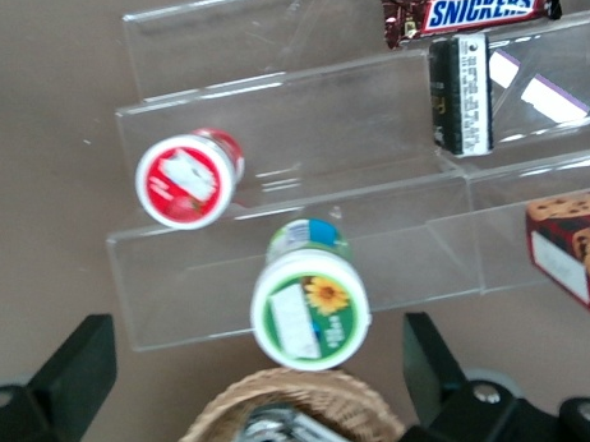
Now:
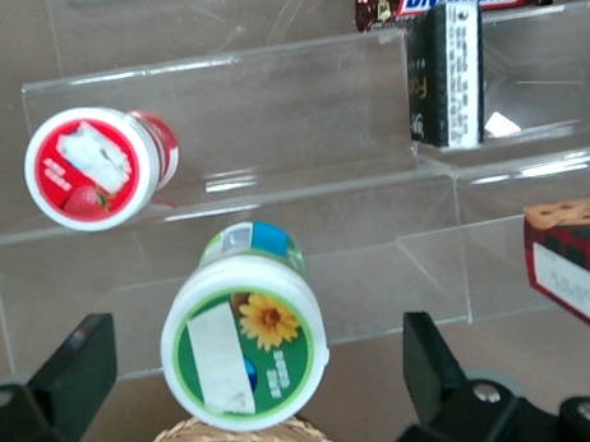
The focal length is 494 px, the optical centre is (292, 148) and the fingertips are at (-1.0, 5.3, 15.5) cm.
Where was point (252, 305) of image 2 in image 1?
[314, 284]
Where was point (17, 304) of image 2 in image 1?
[132, 284]
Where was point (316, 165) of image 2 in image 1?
[355, 167]
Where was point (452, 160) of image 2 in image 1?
[466, 164]
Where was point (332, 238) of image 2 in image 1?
[370, 229]
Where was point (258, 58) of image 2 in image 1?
[305, 79]
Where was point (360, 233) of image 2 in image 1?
[392, 223]
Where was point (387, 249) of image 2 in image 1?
[415, 236]
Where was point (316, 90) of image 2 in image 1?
[354, 104]
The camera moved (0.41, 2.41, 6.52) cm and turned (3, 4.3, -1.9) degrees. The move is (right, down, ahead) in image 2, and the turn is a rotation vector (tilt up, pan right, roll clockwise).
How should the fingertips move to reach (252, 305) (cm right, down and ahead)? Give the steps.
In image 1: (314, 284)
Lens distortion: small
With the camera's turn undone = (314, 284) rotated by (-3, -4.3, 1.9) degrees = (272, 312)
Shift in x = 272 - 252 = 20 px
Pixels from centre = 272 - 292 = -20 px
Depth = (focal length * move right - pixels from centre * move ahead) / shift = (494 * 0.41 - (-20) * 6.52) / 20 = (202.54 - (-130.4)) / 20 = 332.94 / 20 = 16.6 cm
Right of the camera = (x - centre x) * depth / focal length = (252 - 292) * 16.6 / 494 = -1.3 cm
Down from the camera = (y - centre y) * depth / focal length = (305 - 148) * 16.6 / 494 = 5.3 cm
From the fingertips = (right, down, depth) - fingertips = (-1.3, 5.3, 16.6) - (-1.0, 5.3, 15.5) = (-0.3, 0.0, 1.1) cm
Would the fingertips close on that exact spot? maybe
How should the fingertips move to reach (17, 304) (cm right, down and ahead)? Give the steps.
In image 1: (132, 284)
Lens distortion: small
With the camera's turn undone = (132, 284) rotated by (-3, -4.3, 1.9) degrees = (82, 310)
Shift in x = 82 - 17 = 65 px
Pixels from centre = 82 - 292 = -210 px
Depth = (focal length * move right - pixels from centre * move ahead) / shift = (494 * 0.41 - (-210) * 6.52) / 65 = (202.54 - (-1369.2)) / 65 = 1571.74 / 65 = 24.2 cm
Right of the camera = (x - centre x) * depth / focal length = (17 - 292) * 24.2 / 494 = -13.5 cm
Down from the camera = (y - centre y) * depth / focal length = (304 - 148) * 24.2 / 494 = 7.6 cm
From the fingertips = (right, down, depth) - fingertips = (-13.5, 7.6, 24.2) - (-1.0, 5.3, 15.5) = (-12.5, 2.3, 8.7) cm
Would the fingertips close on that exact spot? no
